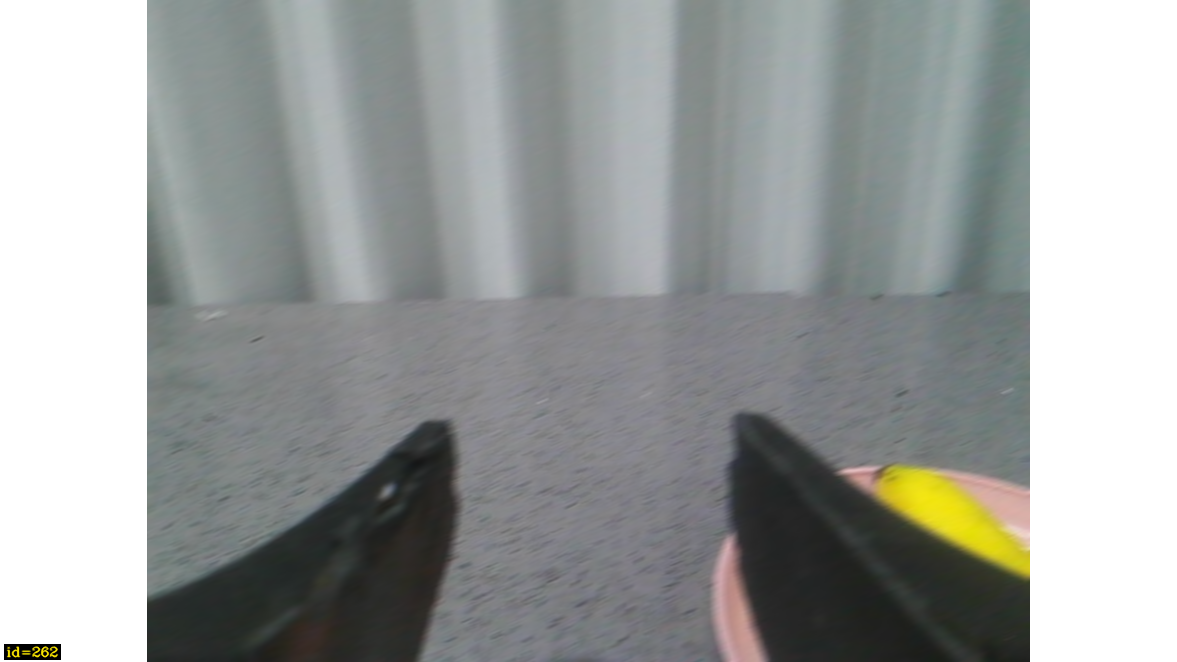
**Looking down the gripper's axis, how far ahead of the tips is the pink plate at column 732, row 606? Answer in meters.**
About 0.122 m.

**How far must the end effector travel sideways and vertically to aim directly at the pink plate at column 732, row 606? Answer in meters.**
0.061 m right, then 0.143 m down.

